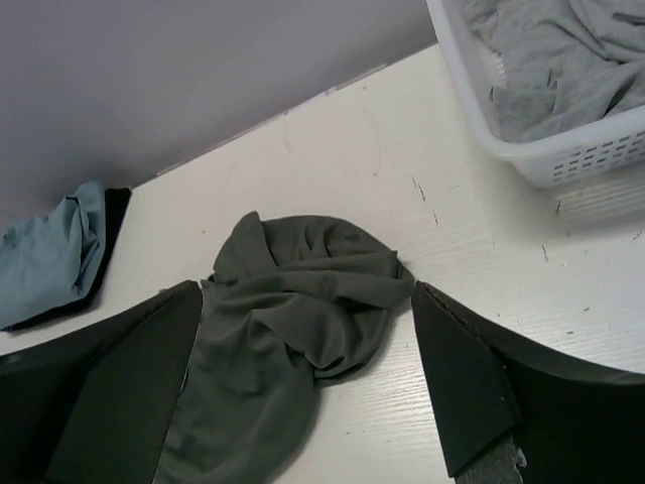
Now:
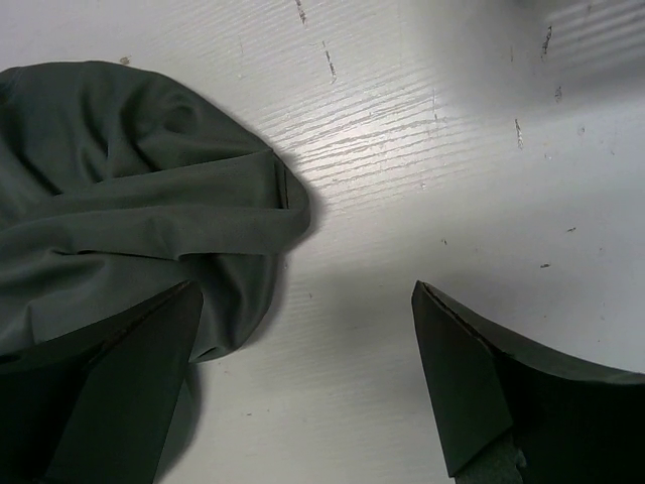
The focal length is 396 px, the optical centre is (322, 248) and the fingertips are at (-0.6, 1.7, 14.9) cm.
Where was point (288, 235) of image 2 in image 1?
[399, 294]
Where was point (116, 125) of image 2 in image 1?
[320, 237]
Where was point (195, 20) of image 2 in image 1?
[369, 200]
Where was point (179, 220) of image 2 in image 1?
[340, 277]
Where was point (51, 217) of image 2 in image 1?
[276, 273]
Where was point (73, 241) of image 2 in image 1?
[282, 284]
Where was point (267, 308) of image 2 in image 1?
[377, 346]
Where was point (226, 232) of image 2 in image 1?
[363, 287]
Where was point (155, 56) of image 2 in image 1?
[345, 215]
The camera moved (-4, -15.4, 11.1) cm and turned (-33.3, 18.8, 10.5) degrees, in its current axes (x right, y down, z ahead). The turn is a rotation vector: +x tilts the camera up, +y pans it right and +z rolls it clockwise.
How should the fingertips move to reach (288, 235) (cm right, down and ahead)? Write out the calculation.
Match in image 1: (399, 294)
Lens distortion: small
With the camera's turn undone = (399, 294) rotated by (33.3, -18.8, -10.5) degrees = (250, 45)
Shift in y = 45 - 235 = -190 px
Pixels from centre = 45 - 248 = -203 px
Depth = (focal length · move down - pixels from centre · move ahead) / shift = (396 · (-15.4) - (-203) · 11.1) / (-190) = (-6098.4 - (-2253.3)) / (-190) = -3845.1 / (-190) = 20.2 cm
Right of the camera = (x - centre x) · depth / focal length = (288 - 322) · 20.2 / 396 = -1.7 cm
Down from the camera = (y - centre y) · depth / focal length = (235 - 248) · 20.2 / 396 = -0.7 cm
From the fingertips = (right, down, depth) - fingertips = (-1.7, -0.7, 20.2) - (-0.6, 1.7, 14.9) = (-1.1, -2.4, 5.3) cm
Between the fingers? no
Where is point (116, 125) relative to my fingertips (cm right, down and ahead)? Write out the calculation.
Match in image 1: (320, 237)
Lens distortion: small
With the camera's turn undone = (320, 237) rotated by (33.3, -18.8, -10.5) degrees = (136, -24)
Shift in y = -24 - 125 = -149 px
Pixels from centre = -24 - 248 = -272 px
Depth = (focal length · move down - pixels from centre · move ahead) / shift = (396 · (-15.4) - (-272) · 11.1) / (-149) = (-6098.4 - (-3019.2)) / (-149) = -3079.2 / (-149) = 20.7 cm
Right of the camera = (x - centre x) · depth / focal length = (116 - 322) · 20.7 / 396 = -10.8 cm
Down from the camera = (y - centre y) · depth / focal length = (125 - 248) · 20.7 / 396 = -6.4 cm
From the fingertips = (right, down, depth) - fingertips = (-10.8, -6.4, 20.7) - (-0.6, 1.7, 14.9) = (-10.2, -8.1, 5.8) cm
Between the fingers? no
